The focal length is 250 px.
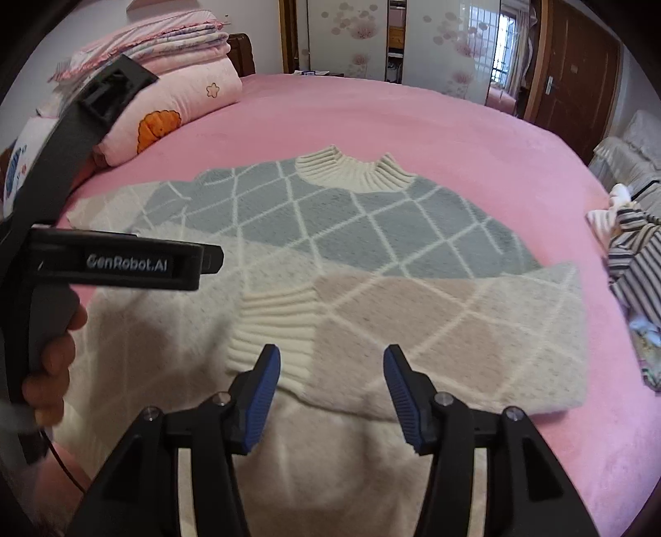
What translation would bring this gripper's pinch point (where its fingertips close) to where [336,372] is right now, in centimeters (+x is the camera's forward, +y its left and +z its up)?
(4.1, -0.3, -2.5)

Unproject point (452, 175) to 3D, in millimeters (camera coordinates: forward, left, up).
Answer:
(346, -194, 175)

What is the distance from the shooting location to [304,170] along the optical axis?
1.071ft

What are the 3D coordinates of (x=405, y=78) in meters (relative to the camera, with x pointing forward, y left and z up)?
(1.390, -0.568, 1.582)

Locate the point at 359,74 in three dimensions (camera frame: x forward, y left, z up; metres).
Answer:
(1.498, -0.224, 1.688)

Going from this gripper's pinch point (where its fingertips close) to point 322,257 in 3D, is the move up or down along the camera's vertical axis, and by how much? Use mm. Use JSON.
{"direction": "up", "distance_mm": 62}

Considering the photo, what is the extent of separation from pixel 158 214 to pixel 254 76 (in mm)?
1561

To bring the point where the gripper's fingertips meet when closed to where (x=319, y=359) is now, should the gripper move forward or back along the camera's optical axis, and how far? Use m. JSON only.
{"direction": "forward", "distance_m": 0.049}

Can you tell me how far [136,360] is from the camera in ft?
0.56

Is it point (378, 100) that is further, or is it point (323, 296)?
point (378, 100)

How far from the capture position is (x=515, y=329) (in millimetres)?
161

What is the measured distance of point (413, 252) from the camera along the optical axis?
0.23 metres

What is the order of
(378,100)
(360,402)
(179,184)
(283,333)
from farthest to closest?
(378,100)
(179,184)
(283,333)
(360,402)

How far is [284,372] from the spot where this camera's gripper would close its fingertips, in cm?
6.1

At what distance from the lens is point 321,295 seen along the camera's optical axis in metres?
0.21

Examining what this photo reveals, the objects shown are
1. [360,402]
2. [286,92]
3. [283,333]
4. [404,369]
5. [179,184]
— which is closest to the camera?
[404,369]

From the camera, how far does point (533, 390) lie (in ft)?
0.41

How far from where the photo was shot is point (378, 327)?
0.621 ft

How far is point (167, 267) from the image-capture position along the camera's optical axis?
82mm

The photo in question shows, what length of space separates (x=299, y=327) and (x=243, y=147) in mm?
406

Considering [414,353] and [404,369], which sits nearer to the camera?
[404,369]

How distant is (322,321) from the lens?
0.20m

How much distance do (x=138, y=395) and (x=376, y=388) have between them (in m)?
0.20

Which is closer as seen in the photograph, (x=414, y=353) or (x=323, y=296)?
(x=414, y=353)

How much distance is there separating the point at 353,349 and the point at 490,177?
1.311ft

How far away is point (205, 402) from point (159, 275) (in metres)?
0.05

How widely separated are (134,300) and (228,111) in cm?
77.7
